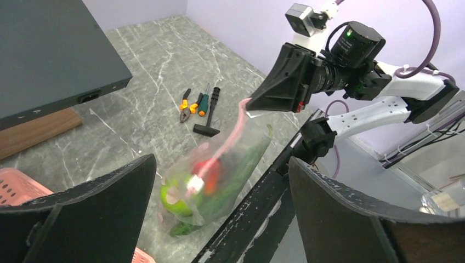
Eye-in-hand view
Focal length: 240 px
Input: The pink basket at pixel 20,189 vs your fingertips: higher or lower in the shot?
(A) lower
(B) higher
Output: (A)
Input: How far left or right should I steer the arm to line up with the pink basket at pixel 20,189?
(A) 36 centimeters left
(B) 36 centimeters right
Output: (A)
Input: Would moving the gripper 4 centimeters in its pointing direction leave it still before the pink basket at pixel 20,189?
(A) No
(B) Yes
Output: (B)
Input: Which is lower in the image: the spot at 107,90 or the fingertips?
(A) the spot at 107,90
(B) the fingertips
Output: (B)
